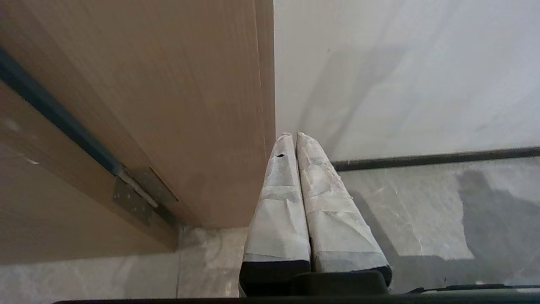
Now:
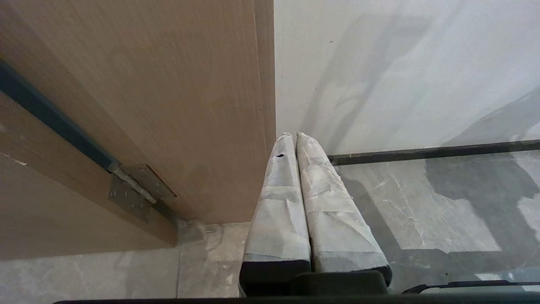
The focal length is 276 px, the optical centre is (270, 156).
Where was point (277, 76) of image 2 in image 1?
[277, 84]
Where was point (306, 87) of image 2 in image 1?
[305, 94]
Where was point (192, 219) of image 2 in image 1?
[192, 224]
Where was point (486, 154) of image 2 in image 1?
[482, 162]
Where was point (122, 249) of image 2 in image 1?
[123, 254]
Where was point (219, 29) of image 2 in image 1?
[222, 37]
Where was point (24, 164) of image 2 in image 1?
[36, 163]
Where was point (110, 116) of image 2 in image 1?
[118, 119]
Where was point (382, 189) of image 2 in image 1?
[380, 195]
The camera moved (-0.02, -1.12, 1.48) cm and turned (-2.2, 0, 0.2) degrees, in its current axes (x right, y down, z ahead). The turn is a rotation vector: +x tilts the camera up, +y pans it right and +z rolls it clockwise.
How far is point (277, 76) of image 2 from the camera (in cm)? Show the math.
Match in image 1: (277, 84)
Lens distortion: small
Without the rotation = (277, 84) rotated by (2.2, 0, -0.2) degrees = (277, 73)
Disparity in y = 73 - 76 = -3 px, too small to triangulate
Depth by eye ~ 50.4 cm
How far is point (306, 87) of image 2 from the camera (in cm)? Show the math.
Match in image 1: (305, 94)
Lens distortion: small
Without the rotation = (305, 94) rotated by (2.2, 0, -0.2) degrees = (305, 83)
Disparity in y = 83 - 87 = -4 px, too small to triangulate
Depth by eye ~ 53.5 cm
